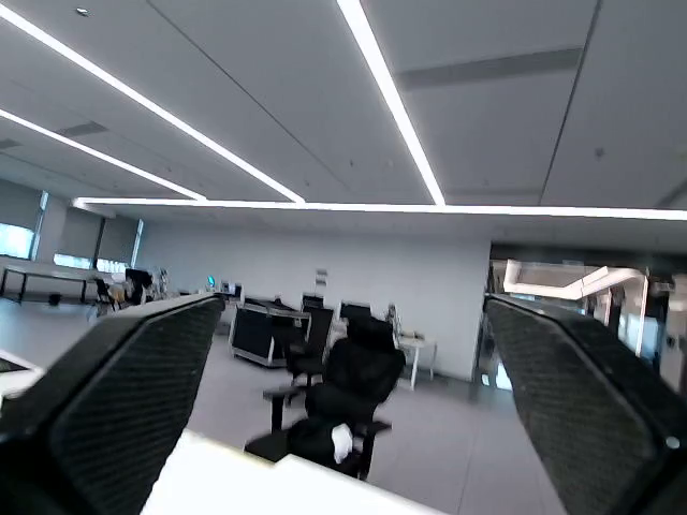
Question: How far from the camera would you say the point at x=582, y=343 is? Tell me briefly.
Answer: From where the picture was taken, the point at x=582, y=343 is about 62 millimeters away.

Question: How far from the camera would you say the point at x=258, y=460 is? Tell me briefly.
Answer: From where the picture was taken, the point at x=258, y=460 is about 750 millimeters away.

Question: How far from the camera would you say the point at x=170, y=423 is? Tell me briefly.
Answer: From where the picture was taken, the point at x=170, y=423 is about 70 millimeters away.

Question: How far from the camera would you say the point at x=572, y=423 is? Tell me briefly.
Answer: From where the picture was taken, the point at x=572, y=423 is about 62 millimeters away.

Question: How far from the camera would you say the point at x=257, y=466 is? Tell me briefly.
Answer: From where the picture was taken, the point at x=257, y=466 is about 730 millimeters away.

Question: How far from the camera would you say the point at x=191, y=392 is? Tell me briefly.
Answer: From where the picture was taken, the point at x=191, y=392 is about 78 millimeters away.

